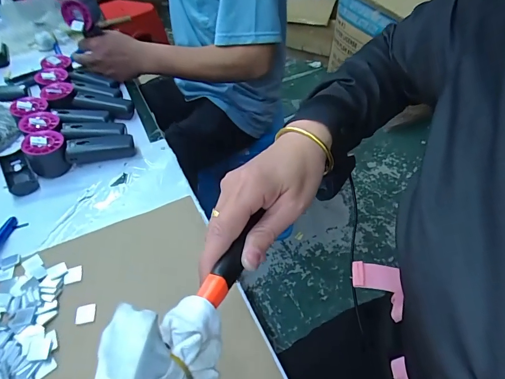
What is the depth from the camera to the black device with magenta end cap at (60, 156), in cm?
55.1
